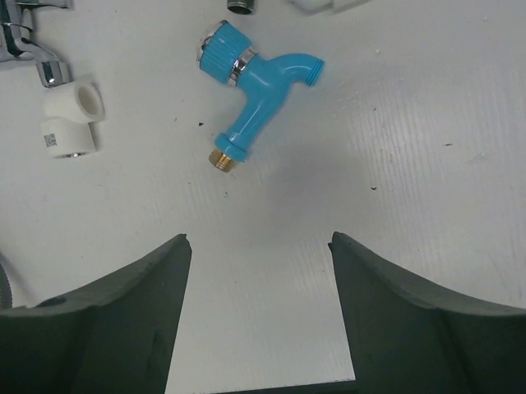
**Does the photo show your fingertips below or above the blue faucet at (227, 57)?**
below

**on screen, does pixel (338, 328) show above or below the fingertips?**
below

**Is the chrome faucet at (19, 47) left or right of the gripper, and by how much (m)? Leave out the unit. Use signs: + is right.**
-0.205

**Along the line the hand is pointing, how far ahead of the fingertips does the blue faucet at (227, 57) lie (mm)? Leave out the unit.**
133

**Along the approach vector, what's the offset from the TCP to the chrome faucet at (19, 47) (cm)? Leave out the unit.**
18.8

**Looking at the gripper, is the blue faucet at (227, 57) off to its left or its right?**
left

